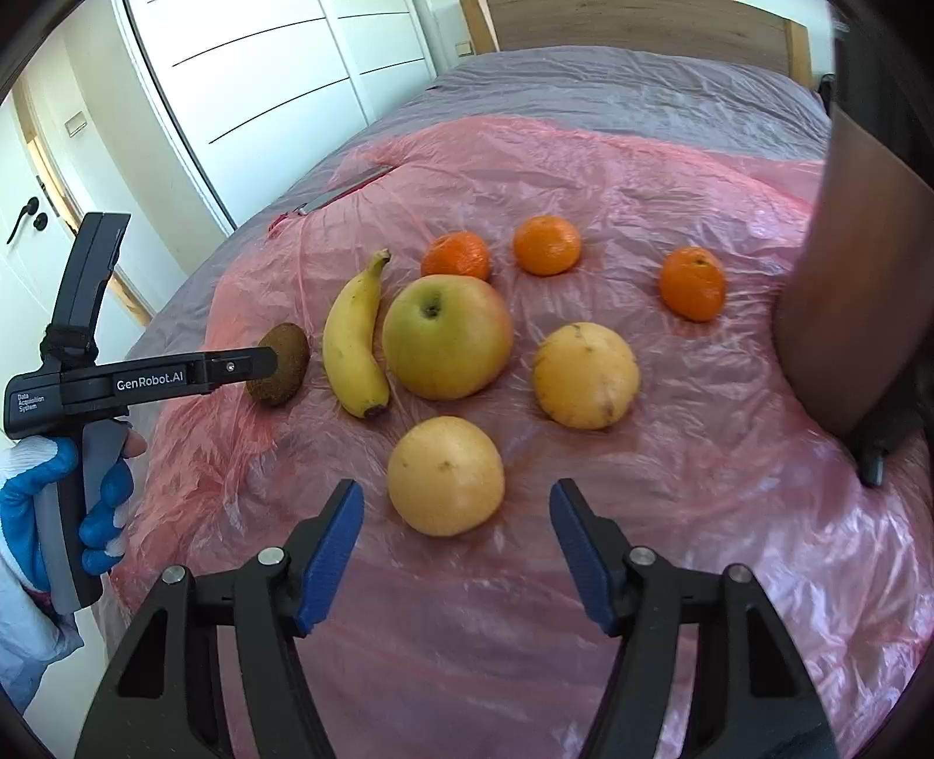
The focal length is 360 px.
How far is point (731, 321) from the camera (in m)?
0.169
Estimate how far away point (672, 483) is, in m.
0.124
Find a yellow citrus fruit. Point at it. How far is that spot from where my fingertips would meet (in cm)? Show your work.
Where the fingertips would meet: at (459, 489), depth ~ 12.9 cm
Yellow citrus fruit: at (447, 476), depth ~ 13.6 cm
Forward = object depth - fingertip depth = 13.6 - 12.9 = 0.7 cm
Right of the fingertips ~ -0.5 cm
Down from the fingertips ~ -0.3 cm
Total distance = sqrt(forward**2 + right**2 + down**2) = sqrt(0.7**2 + (-0.5)**2 + (-0.3)**2) = 0.9 cm
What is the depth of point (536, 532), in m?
0.137
